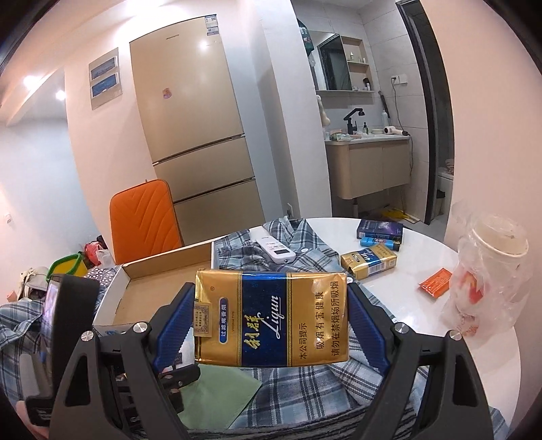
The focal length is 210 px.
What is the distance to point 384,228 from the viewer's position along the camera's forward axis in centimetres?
37.9

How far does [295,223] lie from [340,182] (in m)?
1.056

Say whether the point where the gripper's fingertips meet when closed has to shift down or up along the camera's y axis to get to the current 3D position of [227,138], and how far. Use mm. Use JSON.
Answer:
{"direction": "up", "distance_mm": 507}

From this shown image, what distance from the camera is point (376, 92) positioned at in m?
1.513

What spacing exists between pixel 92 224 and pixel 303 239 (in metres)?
3.465

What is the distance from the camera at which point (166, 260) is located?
405 millimetres

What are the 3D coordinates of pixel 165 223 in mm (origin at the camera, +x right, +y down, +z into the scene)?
(-354, -16, 637)

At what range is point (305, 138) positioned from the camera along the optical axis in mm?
1168

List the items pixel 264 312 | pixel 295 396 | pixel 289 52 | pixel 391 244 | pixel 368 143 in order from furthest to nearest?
1. pixel 368 143
2. pixel 289 52
3. pixel 391 244
4. pixel 295 396
5. pixel 264 312

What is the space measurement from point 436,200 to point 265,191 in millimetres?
1698

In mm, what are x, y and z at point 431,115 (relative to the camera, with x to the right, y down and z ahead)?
(1340, -939, 1151)

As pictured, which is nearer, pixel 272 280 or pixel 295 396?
pixel 272 280

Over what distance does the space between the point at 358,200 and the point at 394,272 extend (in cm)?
177.2

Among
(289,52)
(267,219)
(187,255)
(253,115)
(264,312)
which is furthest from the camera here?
(267,219)

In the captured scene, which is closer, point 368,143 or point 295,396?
point 295,396

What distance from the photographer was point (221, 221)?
117.7cm

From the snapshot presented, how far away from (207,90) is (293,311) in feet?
3.703

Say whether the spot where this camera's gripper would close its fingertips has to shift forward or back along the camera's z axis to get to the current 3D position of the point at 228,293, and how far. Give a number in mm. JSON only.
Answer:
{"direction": "back", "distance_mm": 21}

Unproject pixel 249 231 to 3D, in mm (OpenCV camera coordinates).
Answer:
(-54, 7, 522)

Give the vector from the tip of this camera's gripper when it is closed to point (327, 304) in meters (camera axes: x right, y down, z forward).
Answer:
(0.030, 0.005, -0.024)

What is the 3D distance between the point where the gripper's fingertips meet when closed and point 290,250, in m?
0.237

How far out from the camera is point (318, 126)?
115.5cm

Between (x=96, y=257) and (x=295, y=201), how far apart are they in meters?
2.677

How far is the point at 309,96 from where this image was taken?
106.4 centimetres

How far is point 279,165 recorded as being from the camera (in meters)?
1.487

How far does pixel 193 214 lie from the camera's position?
111.8 cm

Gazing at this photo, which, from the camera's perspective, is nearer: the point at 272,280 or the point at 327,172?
the point at 272,280
